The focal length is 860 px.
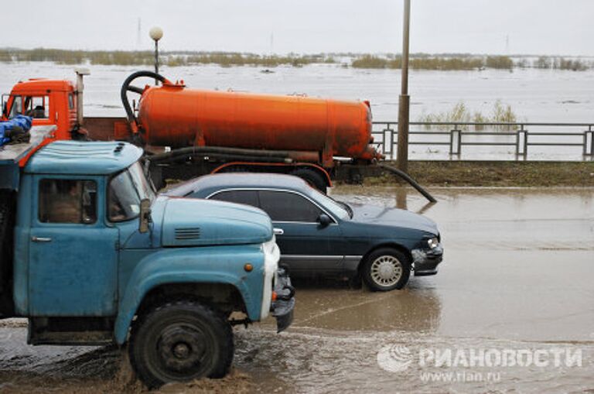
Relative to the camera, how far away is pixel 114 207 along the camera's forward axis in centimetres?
728

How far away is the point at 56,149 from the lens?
7738 millimetres

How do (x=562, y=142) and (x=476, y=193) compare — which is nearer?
(x=476, y=193)

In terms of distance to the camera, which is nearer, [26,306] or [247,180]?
[26,306]

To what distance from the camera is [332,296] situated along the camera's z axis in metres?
10.7

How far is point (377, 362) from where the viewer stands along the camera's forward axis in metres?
8.14

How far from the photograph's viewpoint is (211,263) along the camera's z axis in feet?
23.7

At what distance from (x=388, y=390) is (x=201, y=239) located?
210 centimetres

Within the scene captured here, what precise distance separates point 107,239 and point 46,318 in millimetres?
890

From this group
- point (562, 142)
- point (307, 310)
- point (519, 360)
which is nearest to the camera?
point (519, 360)

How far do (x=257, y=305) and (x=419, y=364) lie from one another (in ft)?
5.96

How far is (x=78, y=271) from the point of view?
722cm

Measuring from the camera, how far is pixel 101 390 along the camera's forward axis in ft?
24.3

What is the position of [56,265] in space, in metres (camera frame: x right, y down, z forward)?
(-2.02, 0.58, 7.21)

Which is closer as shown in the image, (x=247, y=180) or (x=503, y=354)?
(x=503, y=354)

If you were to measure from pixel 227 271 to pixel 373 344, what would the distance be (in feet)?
7.07

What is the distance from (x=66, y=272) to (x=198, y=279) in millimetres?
1114

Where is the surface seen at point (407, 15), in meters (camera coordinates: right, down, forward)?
(2.63, -4.29, 20.36)

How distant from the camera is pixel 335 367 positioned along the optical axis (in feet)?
26.4

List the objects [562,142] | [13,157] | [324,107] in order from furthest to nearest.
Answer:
[562,142], [324,107], [13,157]

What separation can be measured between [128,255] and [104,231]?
29 cm

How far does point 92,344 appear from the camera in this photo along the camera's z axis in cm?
738

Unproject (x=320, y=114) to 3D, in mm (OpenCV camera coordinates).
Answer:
(467, -1623, 17016)
